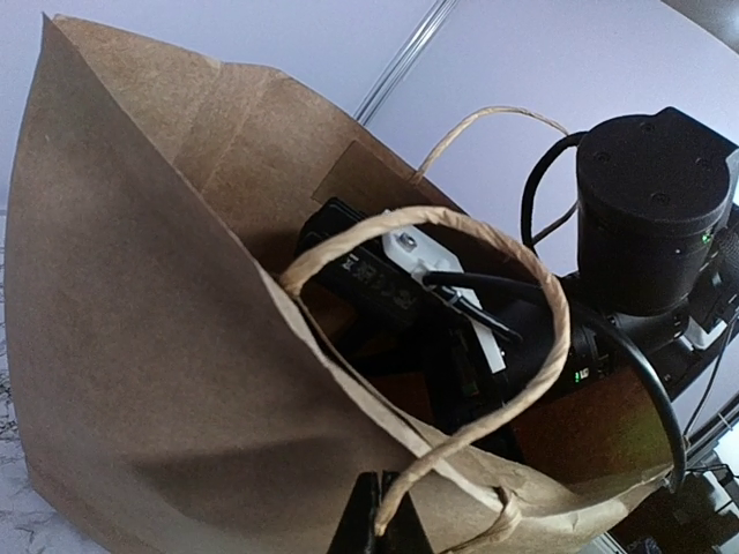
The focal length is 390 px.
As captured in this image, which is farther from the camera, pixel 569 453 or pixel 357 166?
pixel 357 166

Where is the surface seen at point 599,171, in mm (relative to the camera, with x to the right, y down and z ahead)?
(74, -38, 111)

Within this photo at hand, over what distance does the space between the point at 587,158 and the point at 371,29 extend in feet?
2.50

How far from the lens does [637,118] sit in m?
0.12

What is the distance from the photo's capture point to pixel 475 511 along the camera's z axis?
9.5cm

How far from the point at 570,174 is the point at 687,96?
30.3 centimetres

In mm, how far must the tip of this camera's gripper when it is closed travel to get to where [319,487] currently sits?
23

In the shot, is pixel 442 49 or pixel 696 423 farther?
pixel 442 49

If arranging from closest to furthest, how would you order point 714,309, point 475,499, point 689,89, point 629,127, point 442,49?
point 475,499
point 629,127
point 714,309
point 689,89
point 442,49

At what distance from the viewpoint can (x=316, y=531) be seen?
0.11 metres

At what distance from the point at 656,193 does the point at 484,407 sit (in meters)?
0.10

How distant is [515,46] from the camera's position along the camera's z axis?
689 millimetres

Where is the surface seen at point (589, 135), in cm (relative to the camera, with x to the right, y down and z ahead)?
(7.8, -5.5, 12.1)

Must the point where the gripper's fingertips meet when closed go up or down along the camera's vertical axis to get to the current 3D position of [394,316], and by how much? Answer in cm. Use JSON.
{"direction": "up", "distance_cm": 4.1}

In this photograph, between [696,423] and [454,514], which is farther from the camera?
[696,423]

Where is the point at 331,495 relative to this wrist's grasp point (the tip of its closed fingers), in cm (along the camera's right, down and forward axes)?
(-1.4, 1.0, 1.2)

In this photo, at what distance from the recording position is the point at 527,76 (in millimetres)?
685

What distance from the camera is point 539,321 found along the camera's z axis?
0.16 metres

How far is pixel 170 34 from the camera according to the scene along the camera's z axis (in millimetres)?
438

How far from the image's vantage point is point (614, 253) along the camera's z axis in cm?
11.6

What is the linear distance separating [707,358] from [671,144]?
325mm

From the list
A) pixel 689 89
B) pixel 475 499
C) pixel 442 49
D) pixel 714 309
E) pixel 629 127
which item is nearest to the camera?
pixel 475 499

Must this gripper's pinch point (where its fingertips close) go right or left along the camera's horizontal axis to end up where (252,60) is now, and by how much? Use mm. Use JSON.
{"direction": "left", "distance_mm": 216}

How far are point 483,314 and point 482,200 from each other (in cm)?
66.0

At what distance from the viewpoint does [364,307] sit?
0.14 m

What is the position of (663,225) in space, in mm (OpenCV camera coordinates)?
(86, -18, 94)
